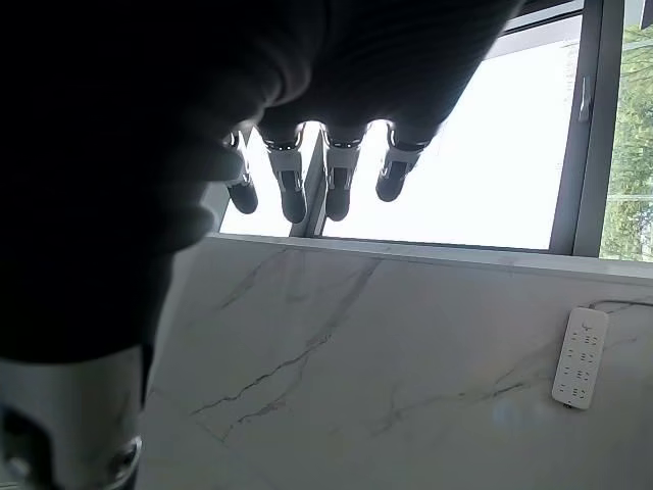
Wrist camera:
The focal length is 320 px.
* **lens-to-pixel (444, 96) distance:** 2.6 inches
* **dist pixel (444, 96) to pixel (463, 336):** 35.6 inches
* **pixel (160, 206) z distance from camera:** 1.9 inches
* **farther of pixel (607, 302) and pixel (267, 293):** Pixel (267, 293)
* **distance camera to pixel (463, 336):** 33.7 inches
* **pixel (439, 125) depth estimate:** 3.1 inches
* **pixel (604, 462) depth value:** 25.3 inches
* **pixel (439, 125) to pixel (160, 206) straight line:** 2.6 inches
